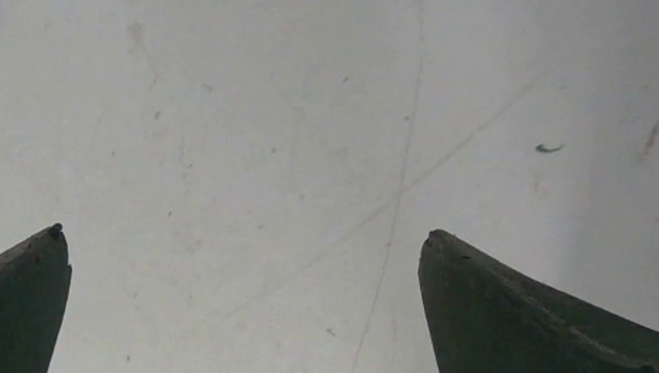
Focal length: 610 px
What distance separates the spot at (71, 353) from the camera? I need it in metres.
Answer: 0.420 m
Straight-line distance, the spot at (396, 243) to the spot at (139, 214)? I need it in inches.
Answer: 6.4 in
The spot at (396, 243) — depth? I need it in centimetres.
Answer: 35.3 cm
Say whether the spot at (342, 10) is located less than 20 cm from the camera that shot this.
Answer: nope
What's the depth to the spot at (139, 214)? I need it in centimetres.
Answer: 38.2 cm
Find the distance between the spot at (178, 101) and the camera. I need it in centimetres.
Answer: 35.9 cm
